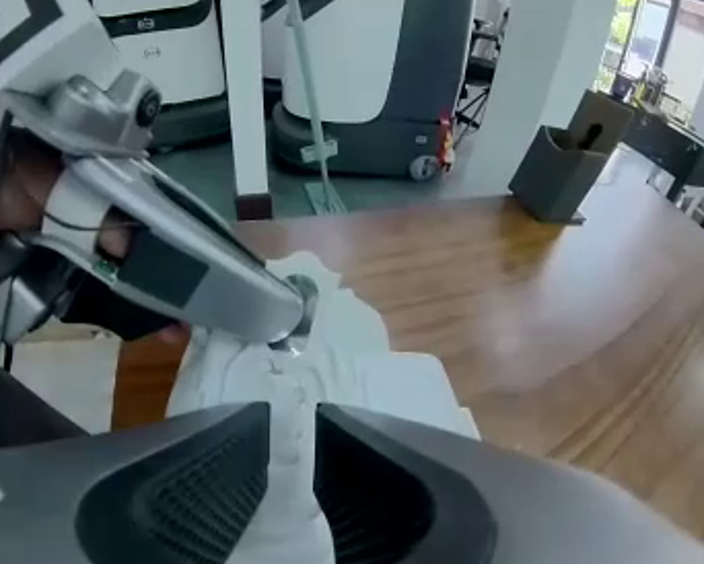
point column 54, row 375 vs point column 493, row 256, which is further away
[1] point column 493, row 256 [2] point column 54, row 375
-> 2
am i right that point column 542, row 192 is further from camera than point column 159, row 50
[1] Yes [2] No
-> 2
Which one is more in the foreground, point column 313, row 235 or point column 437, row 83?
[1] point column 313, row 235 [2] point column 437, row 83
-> 1
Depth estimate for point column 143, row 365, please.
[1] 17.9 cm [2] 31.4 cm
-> 1
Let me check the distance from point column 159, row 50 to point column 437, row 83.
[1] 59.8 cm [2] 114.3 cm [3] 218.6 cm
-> 2
